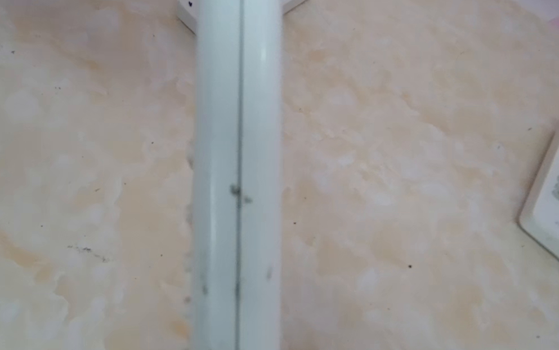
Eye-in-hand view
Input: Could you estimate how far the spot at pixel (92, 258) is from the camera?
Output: 7.7 inches
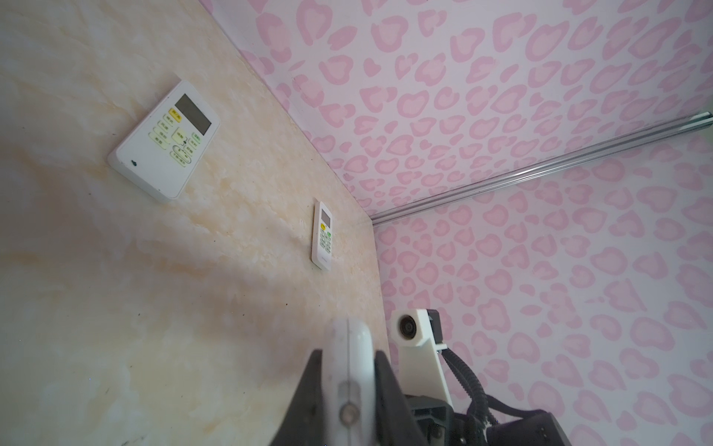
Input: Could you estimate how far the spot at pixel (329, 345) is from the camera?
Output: 3.1 inches
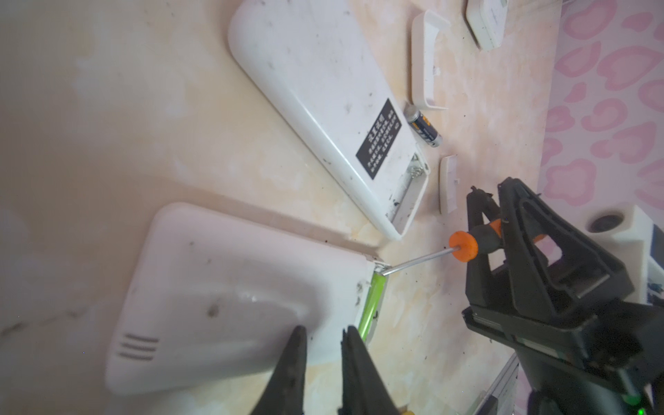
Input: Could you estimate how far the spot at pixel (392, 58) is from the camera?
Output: 5.7 inches
